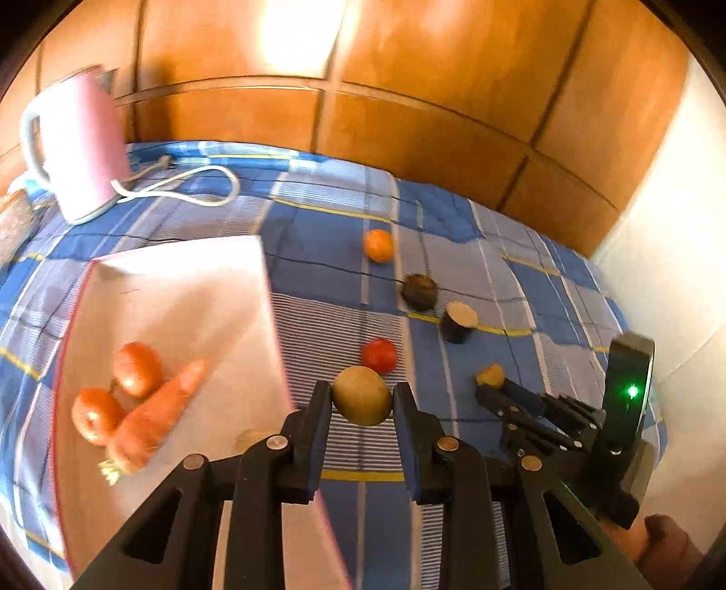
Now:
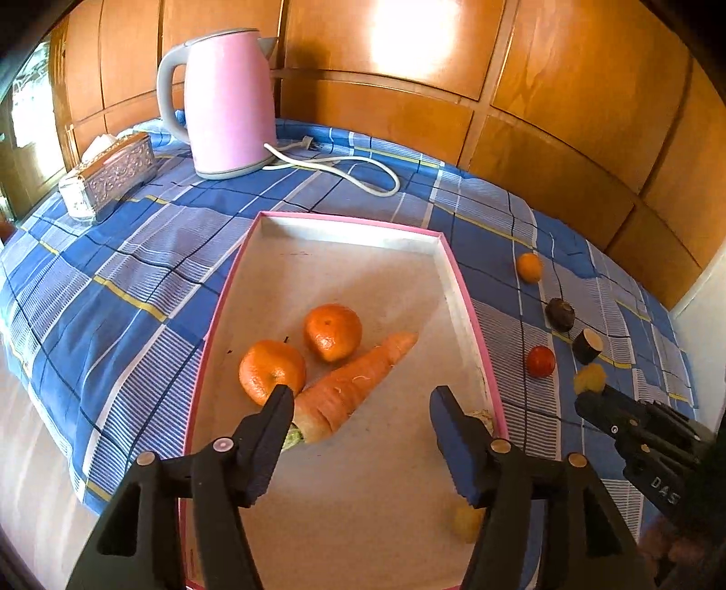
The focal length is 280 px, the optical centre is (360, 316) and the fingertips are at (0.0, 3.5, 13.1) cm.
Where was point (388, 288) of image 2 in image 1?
[202, 310]
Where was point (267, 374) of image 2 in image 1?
[87, 420]
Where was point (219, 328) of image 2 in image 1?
[64, 383]
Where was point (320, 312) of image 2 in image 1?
[120, 355]
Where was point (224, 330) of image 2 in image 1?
[68, 384]
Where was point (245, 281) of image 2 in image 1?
[84, 332]
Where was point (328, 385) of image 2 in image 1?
[129, 424]
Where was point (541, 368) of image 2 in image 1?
[377, 364]
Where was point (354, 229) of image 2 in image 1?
[170, 256]
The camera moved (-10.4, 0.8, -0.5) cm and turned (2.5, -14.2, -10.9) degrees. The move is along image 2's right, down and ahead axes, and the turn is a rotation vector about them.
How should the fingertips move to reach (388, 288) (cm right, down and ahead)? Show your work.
Match in image 1: (202, 310)
Lens distortion: too large to triangulate
Estimated depth ≈ 25.1 cm
Right of the camera = (x - centre x) * depth / focal length = (388 - 360) * 25.1 / 280 = 2.5 cm
Down from the camera = (y - centre y) * depth / focal length = (288 - 316) * 25.1 / 280 = -2.5 cm
From the fingertips = (right, down, depth) - fingertips = (2.5, -2.5, 25.1) - (0.0, 3.5, 13.1) = (2.5, -6.0, 12.0) cm
Between the fingers? no
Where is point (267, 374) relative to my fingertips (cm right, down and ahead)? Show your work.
Match in image 1: (87, 420)
Lens distortion: too large to triangulate
Estimated depth ≈ 14.9 cm
Right of the camera ≈ -5.2 cm
Down from the camera ≈ 3.3 cm
From the fingertips = (right, down, depth) - fingertips = (-5.2, 3.3, 14.9) - (0.0, 3.5, 13.1) = (-5.2, -0.2, 1.8) cm
Between the fingers? no
